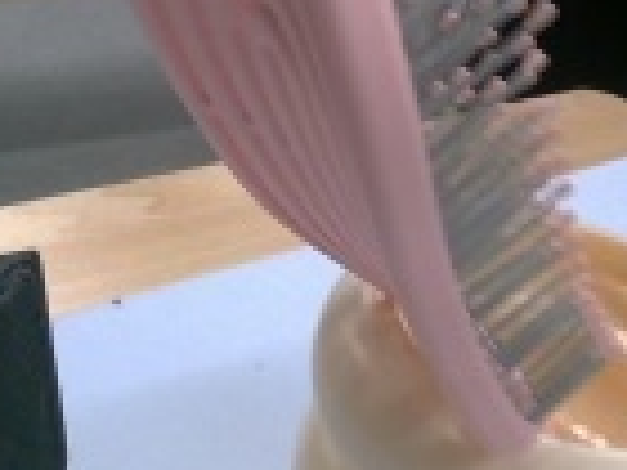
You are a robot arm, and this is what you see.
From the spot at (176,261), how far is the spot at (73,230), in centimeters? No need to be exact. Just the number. 5
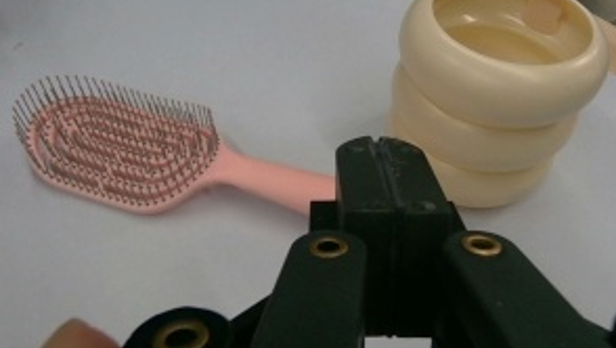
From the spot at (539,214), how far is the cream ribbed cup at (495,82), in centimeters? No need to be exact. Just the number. 11
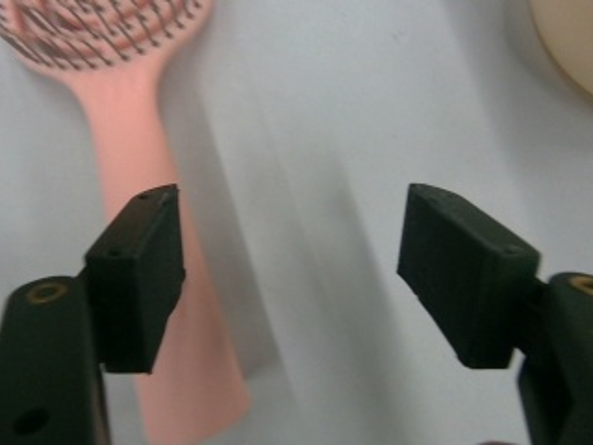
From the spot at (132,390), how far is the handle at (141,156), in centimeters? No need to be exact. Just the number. 7
